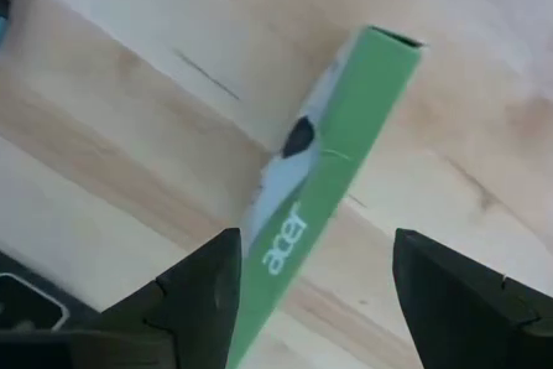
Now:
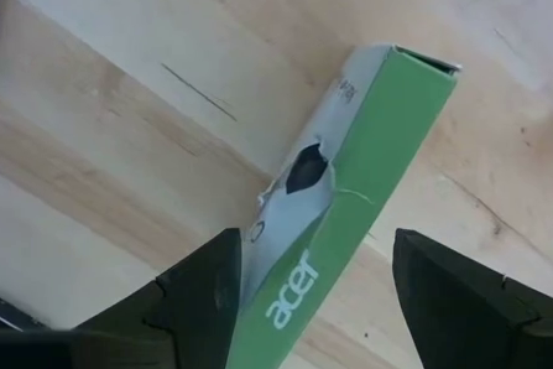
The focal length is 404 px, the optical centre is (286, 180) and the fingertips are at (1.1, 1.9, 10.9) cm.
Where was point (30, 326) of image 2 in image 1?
[53, 292]
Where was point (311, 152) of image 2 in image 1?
[302, 123]
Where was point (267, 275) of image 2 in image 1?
[263, 228]
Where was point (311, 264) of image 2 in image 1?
[300, 216]
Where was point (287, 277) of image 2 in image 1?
[280, 228]
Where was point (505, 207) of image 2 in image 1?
[492, 180]
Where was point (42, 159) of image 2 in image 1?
[64, 138]
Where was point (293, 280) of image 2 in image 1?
[285, 230]
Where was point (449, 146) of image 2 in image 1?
[438, 123]
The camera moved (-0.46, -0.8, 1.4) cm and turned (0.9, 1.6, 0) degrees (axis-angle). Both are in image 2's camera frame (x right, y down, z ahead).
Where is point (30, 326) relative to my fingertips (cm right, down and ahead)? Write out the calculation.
In image 1: (53, 292)
Lens distortion: small
Without the rotation = (53, 292) rotated by (-0.9, -1.6, 0) degrees = (37, 301)
Parallax in y = 301 - 326 = -25 px
Pixels from centre = 301 - 180 = 121 px
Depth = (focal length * move down - pixels from centre * move ahead) / parallax = (404 * (-0.8) - 121 * 1.4) / (-25) = (-323.2 - 169.4) / (-25) = -492.6 / (-25) = 19.7 cm
Right of the camera: about -12.7 cm
Down from the camera: about 7.2 cm
Offset = (right, down, depth) - fingertips = (-12.7, 7.2, 19.7) - (1.1, 1.9, 10.9) = (-13.8, 5.3, 8.8) cm
Between the fingers? no
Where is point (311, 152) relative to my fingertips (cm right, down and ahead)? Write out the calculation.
In image 1: (302, 123)
Lens distortion: small
Without the rotation = (302, 123) rotated by (-0.9, -1.6, 0) degrees = (291, 129)
Parallax in y = 129 - 152 = -23 px
Pixels from centre = 129 - 180 = -51 px
Depth = (focal length * move down - pixels from centre * move ahead) / parallax = (404 * (-0.8) - (-51) * 1.4) / (-23) = (-323.2 - (-71.4)) / (-23) = -251.8 / (-23) = 10.9 cm
Right of the camera = (x - centre x) * depth / focal length = (311 - 286) * 10.9 / 404 = 0.7 cm
Down from the camera = (y - centre y) * depth / focal length = (152 - 180) * 10.9 / 404 = -0.8 cm
Offset = (right, down, depth) - fingertips = (0.7, -0.8, 10.9) - (1.1, 1.9, 10.9) = (-0.4, -2.7, 0.0) cm
Between the fingers? no
